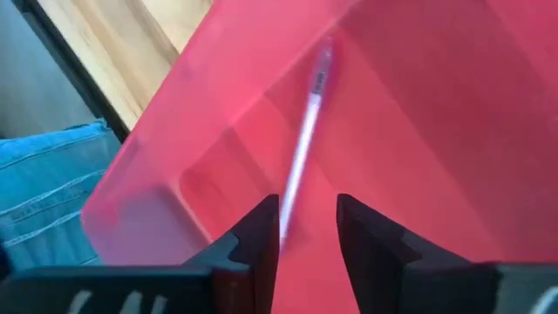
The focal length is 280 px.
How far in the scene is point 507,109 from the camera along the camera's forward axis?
104 millimetres

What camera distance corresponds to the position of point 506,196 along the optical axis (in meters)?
0.112

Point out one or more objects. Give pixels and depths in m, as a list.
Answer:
- slim pale pen [304,139]: 0.149 m

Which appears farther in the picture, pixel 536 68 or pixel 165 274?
pixel 536 68

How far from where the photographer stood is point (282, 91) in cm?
14.8

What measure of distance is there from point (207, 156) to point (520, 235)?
172mm

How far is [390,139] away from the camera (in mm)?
129

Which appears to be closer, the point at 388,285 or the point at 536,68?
the point at 388,285

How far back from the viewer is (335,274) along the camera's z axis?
17.1cm

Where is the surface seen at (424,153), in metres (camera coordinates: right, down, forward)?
(0.061, -0.002, 0.123)

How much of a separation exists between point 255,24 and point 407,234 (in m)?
0.121

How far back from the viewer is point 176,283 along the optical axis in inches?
1.37

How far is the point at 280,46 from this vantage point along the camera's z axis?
0.140 meters

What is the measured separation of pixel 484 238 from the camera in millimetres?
121

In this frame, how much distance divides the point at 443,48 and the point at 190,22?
0.436 ft

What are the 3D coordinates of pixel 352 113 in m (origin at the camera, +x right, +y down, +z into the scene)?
(0.032, -0.021, 0.133)

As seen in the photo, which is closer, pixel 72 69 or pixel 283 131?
pixel 283 131
